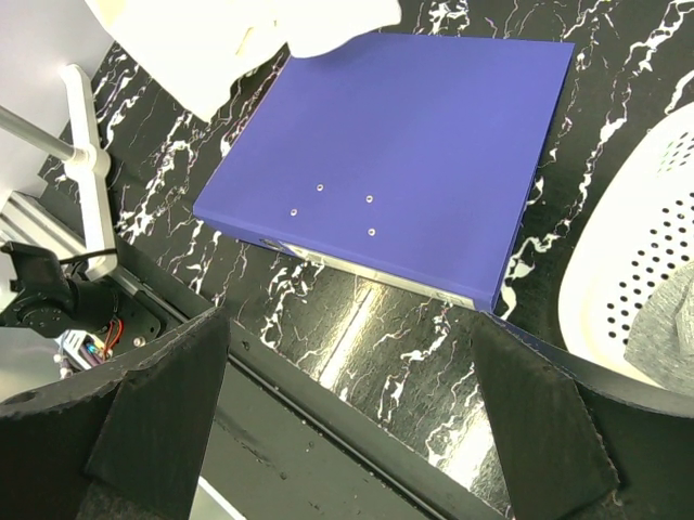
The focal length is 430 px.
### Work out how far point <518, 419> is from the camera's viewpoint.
~106 mm.

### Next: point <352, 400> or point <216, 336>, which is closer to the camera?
Point <216, 336>.

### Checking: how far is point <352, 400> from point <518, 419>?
~342 mm.

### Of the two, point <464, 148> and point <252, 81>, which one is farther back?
Point <252, 81>.

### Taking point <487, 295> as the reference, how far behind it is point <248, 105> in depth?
~222 mm.

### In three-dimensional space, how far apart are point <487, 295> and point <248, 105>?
~402 mm.

